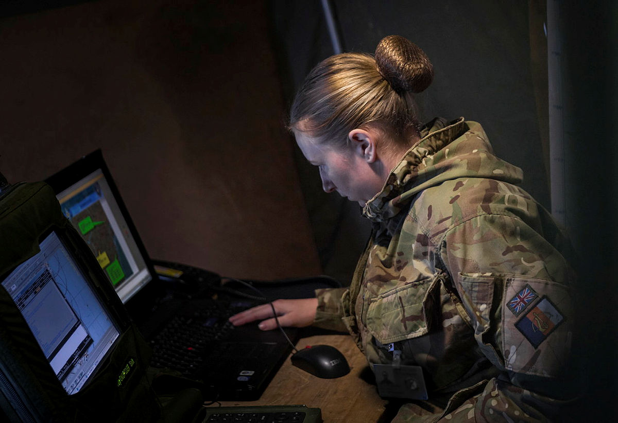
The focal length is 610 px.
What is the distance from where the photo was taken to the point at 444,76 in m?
1.56

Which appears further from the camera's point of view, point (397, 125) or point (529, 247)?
point (397, 125)

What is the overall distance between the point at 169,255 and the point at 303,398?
44.0 inches

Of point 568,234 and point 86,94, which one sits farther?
point 86,94

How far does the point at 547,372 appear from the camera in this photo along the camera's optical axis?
0.94m

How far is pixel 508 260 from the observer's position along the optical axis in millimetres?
962

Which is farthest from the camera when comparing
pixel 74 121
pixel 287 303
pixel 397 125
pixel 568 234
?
pixel 74 121

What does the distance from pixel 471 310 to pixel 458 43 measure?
767 mm

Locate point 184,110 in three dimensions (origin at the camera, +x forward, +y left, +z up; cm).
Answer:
(198, 40, 33)

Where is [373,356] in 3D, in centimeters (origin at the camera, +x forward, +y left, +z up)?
(120, -13, -28)

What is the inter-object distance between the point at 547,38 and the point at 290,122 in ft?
1.93

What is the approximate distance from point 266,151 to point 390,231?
880mm

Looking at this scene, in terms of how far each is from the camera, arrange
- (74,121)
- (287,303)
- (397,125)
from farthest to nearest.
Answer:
(74,121) → (287,303) → (397,125)

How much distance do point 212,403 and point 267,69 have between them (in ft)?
3.58

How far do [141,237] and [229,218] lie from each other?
31 cm

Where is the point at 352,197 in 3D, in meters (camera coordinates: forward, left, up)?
(1.25, -0.09, 0.03)

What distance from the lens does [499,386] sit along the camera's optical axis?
101 cm

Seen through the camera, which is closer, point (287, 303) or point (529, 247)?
point (529, 247)

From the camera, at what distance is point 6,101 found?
163 cm

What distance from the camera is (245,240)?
2156 millimetres

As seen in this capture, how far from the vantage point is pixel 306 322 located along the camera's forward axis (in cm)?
142

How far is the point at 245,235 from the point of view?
2.15m

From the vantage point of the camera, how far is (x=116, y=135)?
194cm
